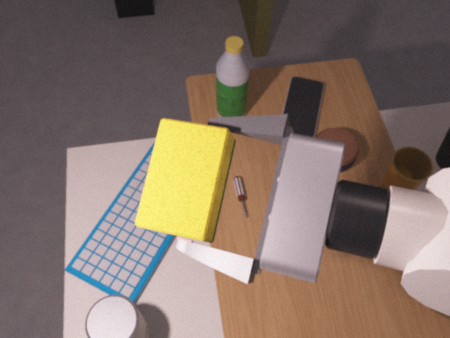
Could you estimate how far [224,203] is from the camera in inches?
32.73

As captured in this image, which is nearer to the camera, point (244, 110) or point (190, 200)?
point (190, 200)

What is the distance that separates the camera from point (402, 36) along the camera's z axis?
2.050 m

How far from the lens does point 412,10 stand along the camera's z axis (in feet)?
7.001

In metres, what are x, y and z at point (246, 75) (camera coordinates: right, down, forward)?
(0.038, -0.166, 0.813)

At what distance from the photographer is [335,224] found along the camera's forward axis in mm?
371

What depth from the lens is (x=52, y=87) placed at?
1.872 metres

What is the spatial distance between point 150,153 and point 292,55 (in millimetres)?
1285

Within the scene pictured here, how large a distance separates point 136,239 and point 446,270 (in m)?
0.548

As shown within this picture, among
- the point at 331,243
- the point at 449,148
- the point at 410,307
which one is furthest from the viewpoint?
the point at 449,148

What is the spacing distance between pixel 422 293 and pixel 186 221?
0.207 meters

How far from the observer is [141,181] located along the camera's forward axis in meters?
0.836

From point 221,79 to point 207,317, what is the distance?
409mm

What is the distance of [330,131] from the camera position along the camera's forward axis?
87.2 centimetres

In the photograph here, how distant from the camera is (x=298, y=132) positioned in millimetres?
903

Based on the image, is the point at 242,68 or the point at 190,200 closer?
the point at 190,200

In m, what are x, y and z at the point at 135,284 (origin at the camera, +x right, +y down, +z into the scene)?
(-0.145, 0.186, 0.738)
